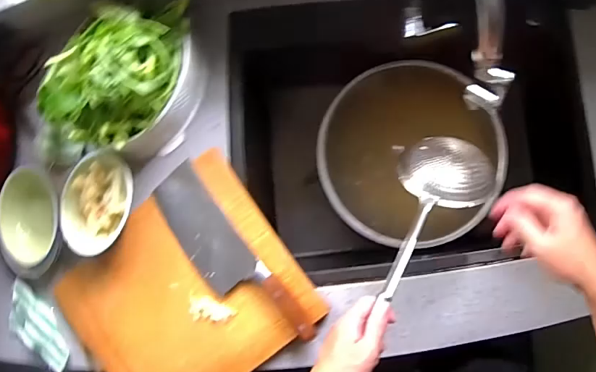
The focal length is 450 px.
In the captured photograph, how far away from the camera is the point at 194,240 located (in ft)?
2.183

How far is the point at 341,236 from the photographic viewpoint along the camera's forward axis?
0.828 metres

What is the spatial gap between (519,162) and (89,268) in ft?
2.835

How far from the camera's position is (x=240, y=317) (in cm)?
64.3

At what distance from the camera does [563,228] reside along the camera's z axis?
1.271 ft

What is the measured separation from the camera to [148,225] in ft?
2.217

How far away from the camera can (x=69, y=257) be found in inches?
27.39

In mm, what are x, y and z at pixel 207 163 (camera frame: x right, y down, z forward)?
(-141, -33, 678)

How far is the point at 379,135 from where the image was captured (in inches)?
29.43

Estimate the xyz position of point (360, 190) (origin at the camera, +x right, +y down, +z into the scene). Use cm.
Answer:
(10.6, 0.8, 75.0)

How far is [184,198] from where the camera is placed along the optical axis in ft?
2.216

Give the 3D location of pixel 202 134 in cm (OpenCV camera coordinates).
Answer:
(-15.4, -7.7, 69.4)

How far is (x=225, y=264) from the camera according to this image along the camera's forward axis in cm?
65.3

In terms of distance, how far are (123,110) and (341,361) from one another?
42.5 cm
